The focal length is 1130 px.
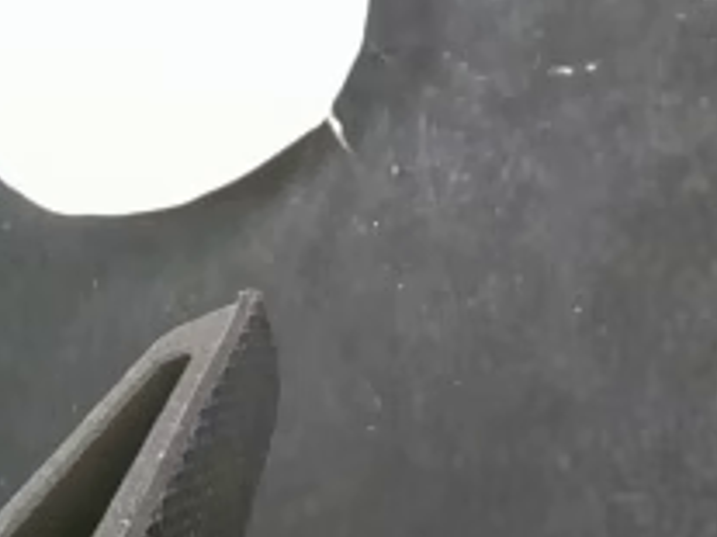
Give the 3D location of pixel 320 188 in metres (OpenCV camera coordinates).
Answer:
(-0.007, -0.018, 0.267)

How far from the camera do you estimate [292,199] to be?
26.8 cm

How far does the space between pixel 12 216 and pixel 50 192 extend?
11mm

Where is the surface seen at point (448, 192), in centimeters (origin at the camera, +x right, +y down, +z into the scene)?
(2.1, -1.7, 25.6)

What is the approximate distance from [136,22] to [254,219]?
0.066 meters

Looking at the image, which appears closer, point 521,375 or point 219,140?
point 521,375

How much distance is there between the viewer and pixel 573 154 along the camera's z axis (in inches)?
9.85

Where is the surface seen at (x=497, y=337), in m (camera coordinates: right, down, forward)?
(0.030, 0.015, 0.238)

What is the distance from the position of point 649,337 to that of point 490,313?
35mm

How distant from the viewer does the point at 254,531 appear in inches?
9.40

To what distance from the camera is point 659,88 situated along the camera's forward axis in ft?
0.819

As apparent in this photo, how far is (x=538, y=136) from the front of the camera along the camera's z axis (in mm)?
255

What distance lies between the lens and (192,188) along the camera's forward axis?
27.6 centimetres

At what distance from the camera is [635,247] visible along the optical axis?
0.236m

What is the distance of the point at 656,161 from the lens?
9.55 inches

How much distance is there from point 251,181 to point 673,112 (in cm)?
9.8

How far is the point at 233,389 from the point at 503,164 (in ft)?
0.486

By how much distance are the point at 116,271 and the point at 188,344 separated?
0.159 meters

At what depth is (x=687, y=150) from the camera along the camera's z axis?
241mm

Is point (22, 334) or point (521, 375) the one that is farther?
point (22, 334)
